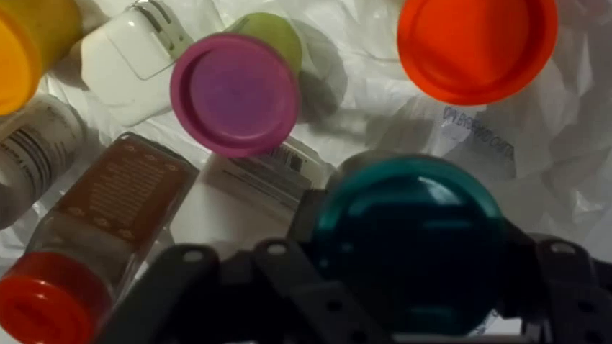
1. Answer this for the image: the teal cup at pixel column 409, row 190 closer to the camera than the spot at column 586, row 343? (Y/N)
N.
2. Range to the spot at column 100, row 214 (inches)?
Close to 9.0 inches.
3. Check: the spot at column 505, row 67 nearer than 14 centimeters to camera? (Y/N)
N.
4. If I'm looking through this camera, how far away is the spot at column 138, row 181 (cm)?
Its depth is about 25.4 centimeters.
